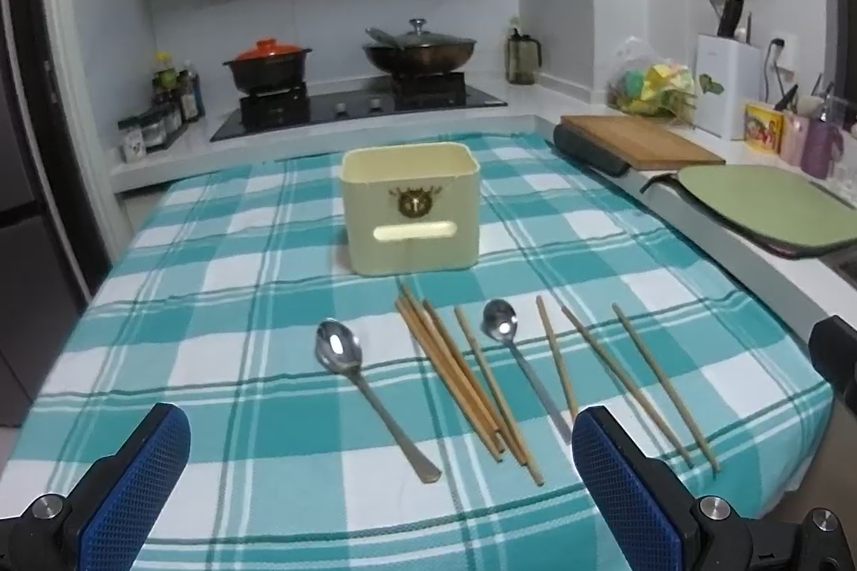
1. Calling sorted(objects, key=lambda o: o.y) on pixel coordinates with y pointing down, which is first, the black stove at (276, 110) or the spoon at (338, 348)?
The black stove.
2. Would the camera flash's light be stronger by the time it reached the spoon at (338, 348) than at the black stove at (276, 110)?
Yes.
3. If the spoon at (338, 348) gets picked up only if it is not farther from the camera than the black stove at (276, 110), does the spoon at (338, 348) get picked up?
Yes.
